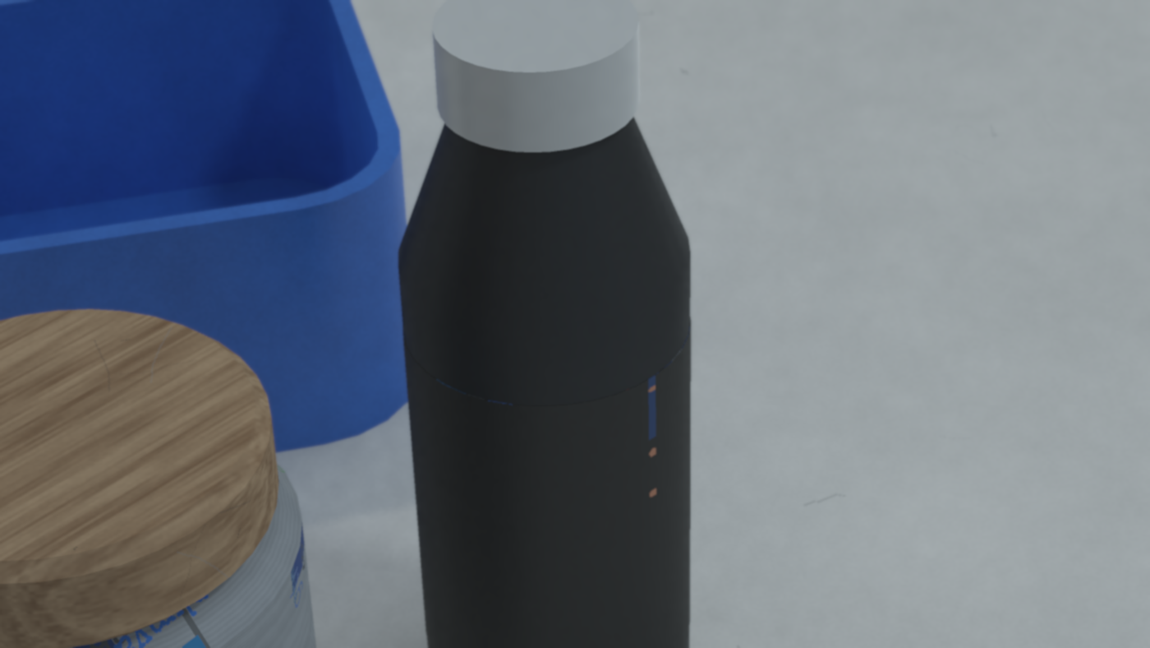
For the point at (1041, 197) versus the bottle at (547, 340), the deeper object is the point at (1041, 197).
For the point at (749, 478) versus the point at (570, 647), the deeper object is the point at (749, 478).
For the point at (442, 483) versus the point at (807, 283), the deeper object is the point at (807, 283).
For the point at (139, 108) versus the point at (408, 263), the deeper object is the point at (139, 108).
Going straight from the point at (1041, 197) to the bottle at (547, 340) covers 226 millimeters.
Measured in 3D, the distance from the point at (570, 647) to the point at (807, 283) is 156 millimeters.
